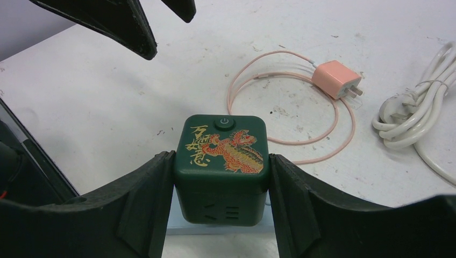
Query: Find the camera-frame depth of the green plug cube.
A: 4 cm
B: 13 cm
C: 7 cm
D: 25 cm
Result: B
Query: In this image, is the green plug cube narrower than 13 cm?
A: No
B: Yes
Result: B
